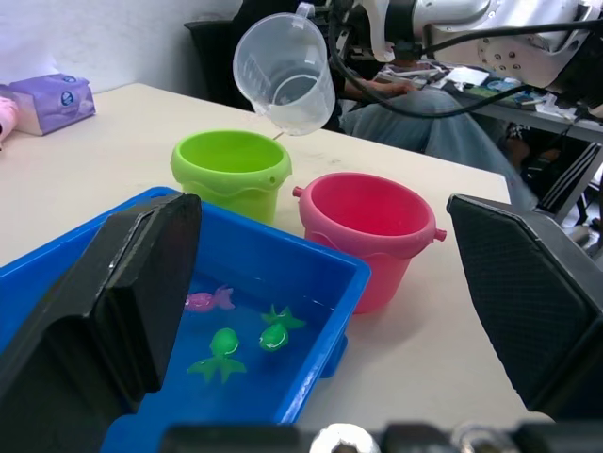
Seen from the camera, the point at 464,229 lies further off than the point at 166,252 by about 2.0 cm.
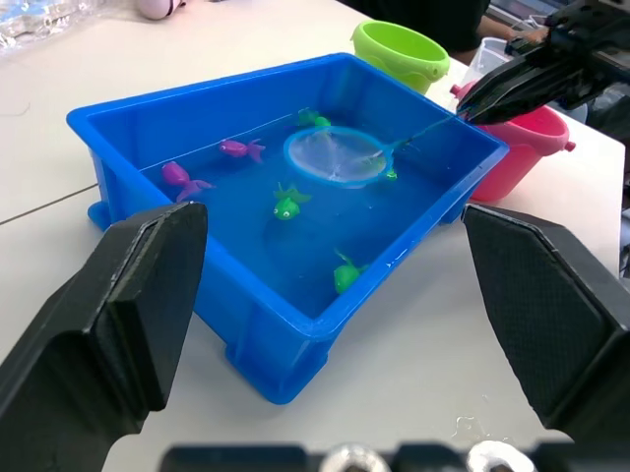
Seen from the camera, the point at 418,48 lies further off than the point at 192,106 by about 21.3 cm.
